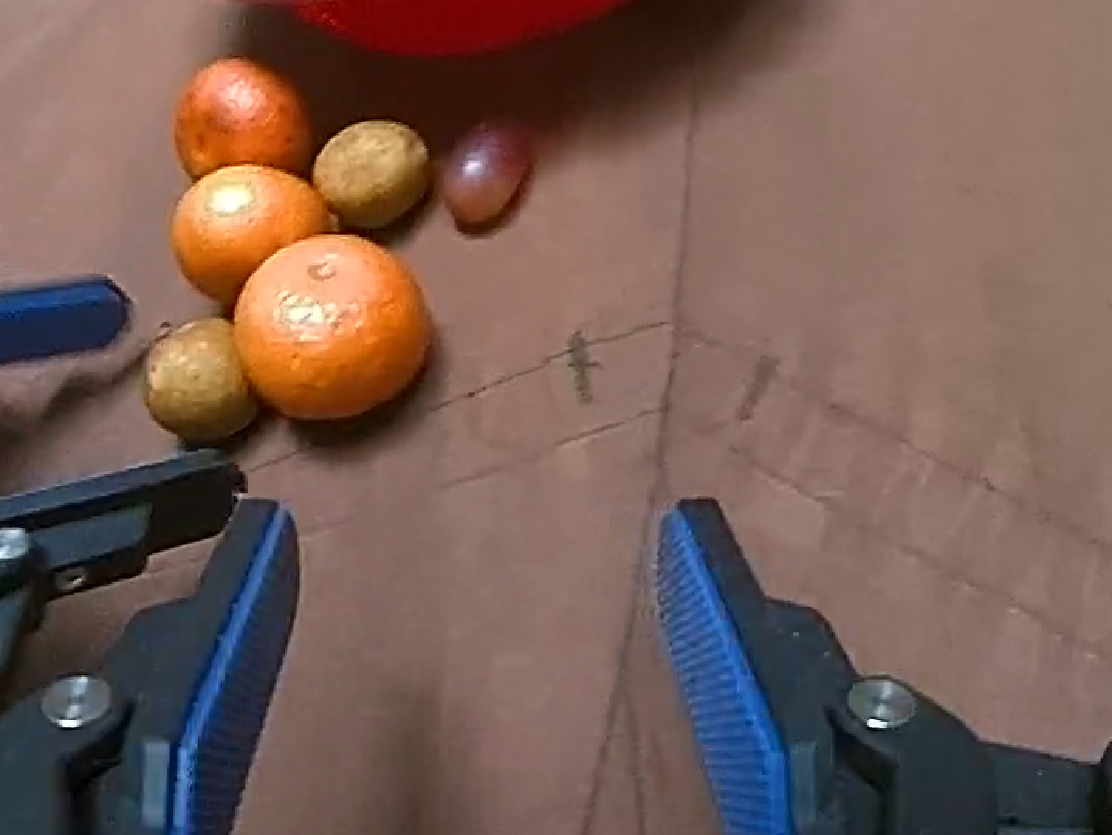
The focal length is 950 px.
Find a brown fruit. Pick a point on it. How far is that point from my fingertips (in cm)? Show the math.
Where the fingertips would meet: pixel (481, 542), depth ~ 12.9 cm
Brown fruit: pixel (372, 168), depth ~ 21.4 cm
Ahead = object depth - fingertip depth = 21.4 - 12.9 = 8.5 cm
Right of the fingertips ~ -2.4 cm
Down from the fingertips ~ -6.2 cm
Distance = sqrt(ahead**2 + right**2 + down**2) = sqrt(8.5**2 + (-2.4)**2 + (-6.2)**2) = 10.8 cm
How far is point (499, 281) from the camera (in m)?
0.208
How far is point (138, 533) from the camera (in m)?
0.154
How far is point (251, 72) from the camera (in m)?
0.231
